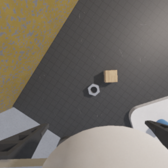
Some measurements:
How close are the fingertips to the block, distance-wise? Reply in plain English.
Answer: Close to 24.5 centimeters.
Please report the distance between the lens and the nut. Reply in plain English.
Answer: It's roughly 37.6 centimeters from the lens.
Does the extended centerline of the gripper come within 1 centimeter of the nut? Answer yes or no.
Answer: No
